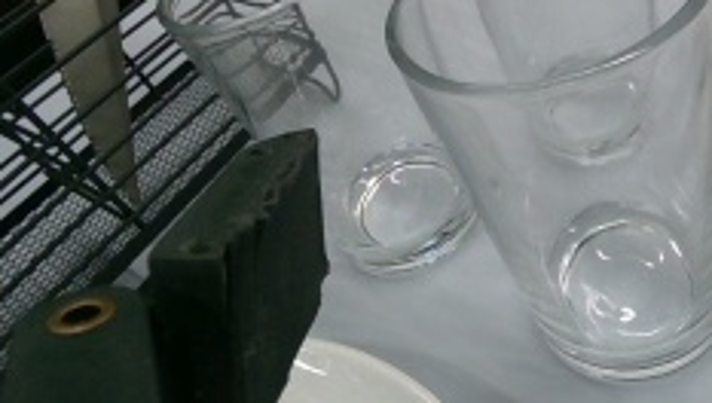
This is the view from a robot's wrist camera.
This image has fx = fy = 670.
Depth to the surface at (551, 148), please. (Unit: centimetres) 11 cm.
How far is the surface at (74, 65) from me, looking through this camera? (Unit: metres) 0.27 m.
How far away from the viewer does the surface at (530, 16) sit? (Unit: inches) 6 in.
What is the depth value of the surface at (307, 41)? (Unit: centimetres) 16 cm.
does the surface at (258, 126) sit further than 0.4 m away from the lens Nope.
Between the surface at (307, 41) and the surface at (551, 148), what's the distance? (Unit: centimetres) 7 cm.
